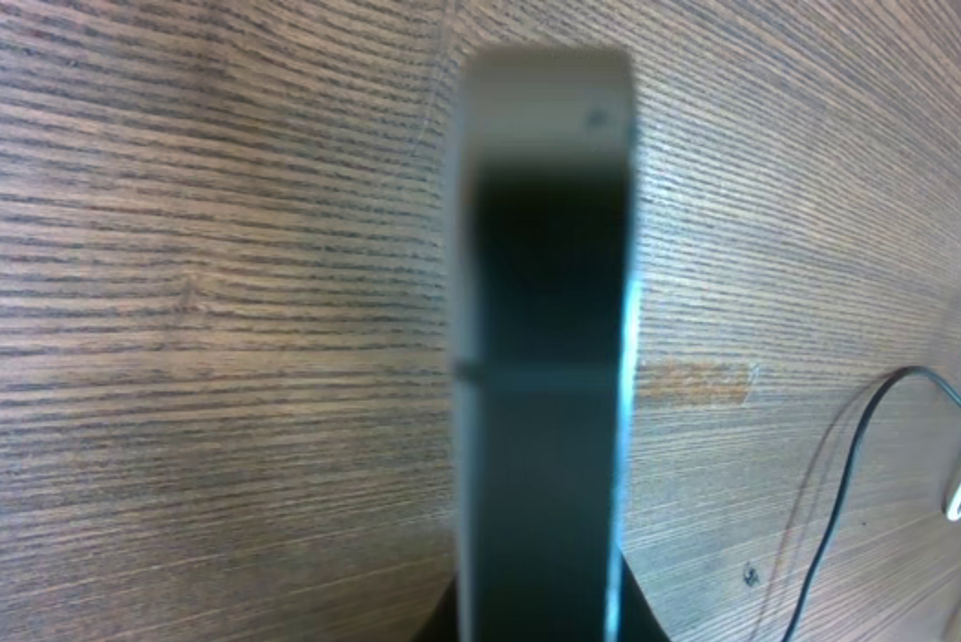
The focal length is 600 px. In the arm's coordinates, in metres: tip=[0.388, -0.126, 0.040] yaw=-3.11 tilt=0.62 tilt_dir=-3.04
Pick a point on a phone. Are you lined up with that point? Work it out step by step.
Phone: pixel (547, 366)
Going straight down, the gripper lands at: (405, 397)
Error right in the picture ≈ -0.018 m, ignoring height (the point only appears right of the landing spot because of the viewpoint)
Error up in the picture ≈ 0.048 m
Picture right, in the arm's axes = (cos(yaw), sin(yaw)) = (cos(-3.11), sin(-3.11)) = (-1.000, -0.032)
Picture up, in the arm's axes = (-sin(yaw), cos(yaw)) = (0.032, -1.000)
Move = error right × picture right + error up × picture up = -0.018 × (-1.000, -0.032) + 0.048 × (0.032, -1.000) = (0.020, -0.047) m
New position = tip + move = (0.388, -0.126) + (0.020, -0.047) = (0.408, -0.173) m
Length of the move = √(0.020² + (-0.047)²) = 0.051 m
Lined up (within 0.02 m)? 0.051 ≥ 0.02, so no
